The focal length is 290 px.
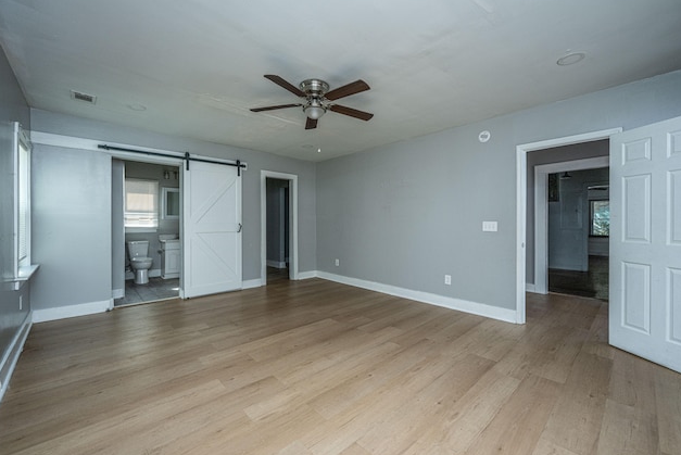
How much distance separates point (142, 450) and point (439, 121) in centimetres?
418

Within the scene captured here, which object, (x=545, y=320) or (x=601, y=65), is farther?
(x=545, y=320)

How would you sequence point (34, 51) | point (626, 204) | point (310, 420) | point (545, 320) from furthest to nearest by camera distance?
1. point (545, 320)
2. point (626, 204)
3. point (34, 51)
4. point (310, 420)

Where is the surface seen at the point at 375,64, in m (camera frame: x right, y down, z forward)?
(0.30, -1.39, 2.47)

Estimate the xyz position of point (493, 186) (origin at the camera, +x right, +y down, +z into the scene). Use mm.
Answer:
(1978, -532, 3747)

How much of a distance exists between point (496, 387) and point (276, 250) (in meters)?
6.41

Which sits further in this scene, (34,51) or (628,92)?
(628,92)

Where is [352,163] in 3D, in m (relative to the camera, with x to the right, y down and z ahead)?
(0.23, -1.24, 5.61)

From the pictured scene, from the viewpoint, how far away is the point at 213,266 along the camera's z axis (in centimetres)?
486

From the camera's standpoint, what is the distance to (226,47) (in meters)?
2.23

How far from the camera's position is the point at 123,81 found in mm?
2763

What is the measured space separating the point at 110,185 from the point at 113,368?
263 cm

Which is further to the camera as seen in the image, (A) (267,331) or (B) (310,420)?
(A) (267,331)

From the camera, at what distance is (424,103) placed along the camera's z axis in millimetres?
3264

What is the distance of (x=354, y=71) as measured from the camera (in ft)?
8.38

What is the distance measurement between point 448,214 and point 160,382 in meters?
3.80

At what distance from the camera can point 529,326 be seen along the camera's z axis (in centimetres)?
340

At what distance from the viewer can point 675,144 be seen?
2377mm

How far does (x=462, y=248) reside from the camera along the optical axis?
4044 millimetres

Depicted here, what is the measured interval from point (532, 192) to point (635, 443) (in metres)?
4.18

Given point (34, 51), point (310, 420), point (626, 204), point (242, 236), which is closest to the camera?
point (310, 420)

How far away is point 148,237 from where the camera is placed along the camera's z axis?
6236mm

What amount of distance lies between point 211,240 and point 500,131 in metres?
4.59
